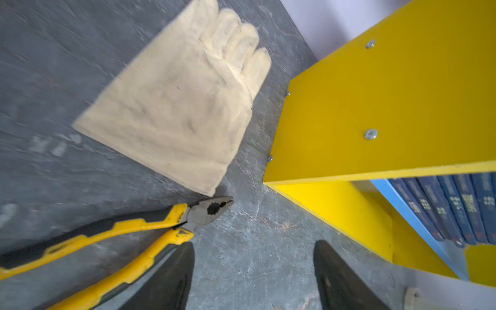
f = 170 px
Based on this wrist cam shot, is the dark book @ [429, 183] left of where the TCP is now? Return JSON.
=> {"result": false}
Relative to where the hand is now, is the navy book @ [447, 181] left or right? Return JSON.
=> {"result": "right"}
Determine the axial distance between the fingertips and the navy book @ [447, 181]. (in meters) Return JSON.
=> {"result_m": 0.052}
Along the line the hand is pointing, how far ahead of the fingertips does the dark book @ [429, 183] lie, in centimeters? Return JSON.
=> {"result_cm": 4.7}
